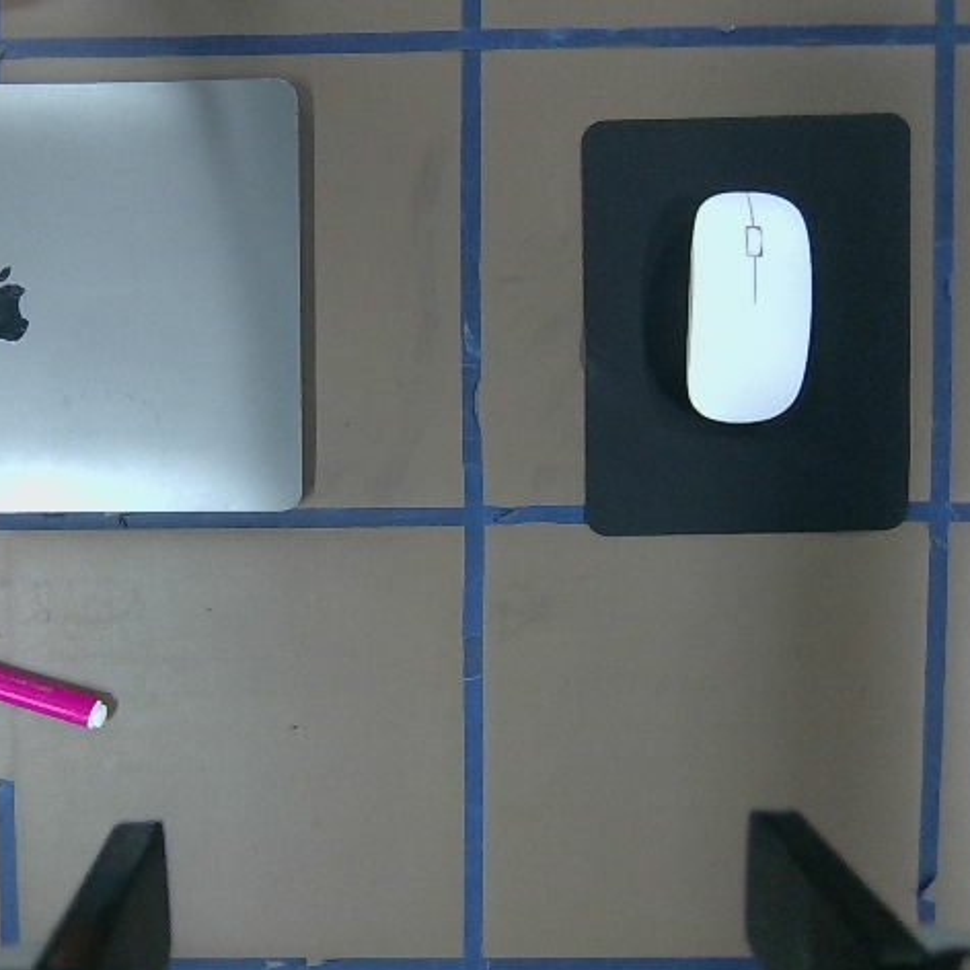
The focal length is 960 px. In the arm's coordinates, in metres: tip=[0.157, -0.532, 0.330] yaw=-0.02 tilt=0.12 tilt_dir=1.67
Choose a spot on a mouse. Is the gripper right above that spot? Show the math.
Mouse: at (749, 313)
Where the gripper would land: (416, 610)
Offset right in the image: about 0.161 m
Offset up in the image: about 0.144 m
Image right, in the arm's axes = (cos(yaw), sin(yaw)) = (cos(-0.02), sin(-0.02)) = (1.000, -0.020)
Image up, in the arm's axes = (-sin(yaw), cos(yaw)) = (0.020, 1.000)
Move = offset right * image right + offset up * image up = 0.161 * (1.000, -0.020) + 0.144 * (0.020, 1.000) = (0.164, 0.141) m
New position = tip + move = (0.157, -0.532) + (0.164, 0.141) = (0.321, -0.391) m
Distance to move = sqrt(0.164^2 + 0.141^2) = 0.216 m
Lined up (within 0.02 m)? 0.216 >= 0.02, so no
